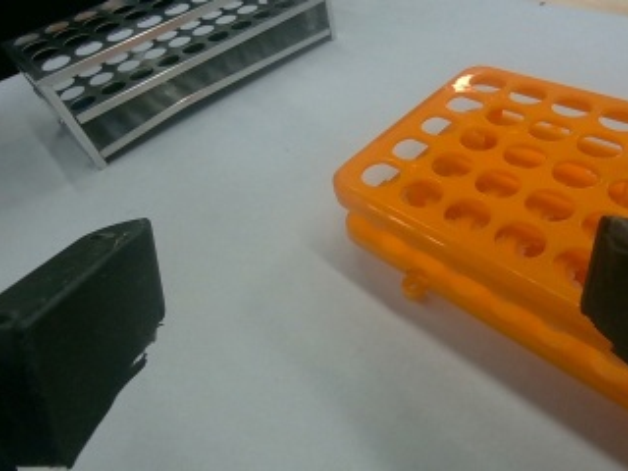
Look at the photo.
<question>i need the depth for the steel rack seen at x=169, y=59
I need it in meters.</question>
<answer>0.339 meters.</answer>
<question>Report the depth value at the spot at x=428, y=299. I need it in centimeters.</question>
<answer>19.9 centimeters.</answer>
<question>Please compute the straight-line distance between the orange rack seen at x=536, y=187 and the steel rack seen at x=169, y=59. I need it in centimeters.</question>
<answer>29.1 centimeters.</answer>
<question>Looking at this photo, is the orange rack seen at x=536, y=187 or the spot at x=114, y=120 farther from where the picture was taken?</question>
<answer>The spot at x=114, y=120.</answer>
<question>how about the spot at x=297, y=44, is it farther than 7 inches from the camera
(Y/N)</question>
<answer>Y.</answer>
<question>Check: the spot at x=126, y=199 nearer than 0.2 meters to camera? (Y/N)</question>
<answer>N.</answer>
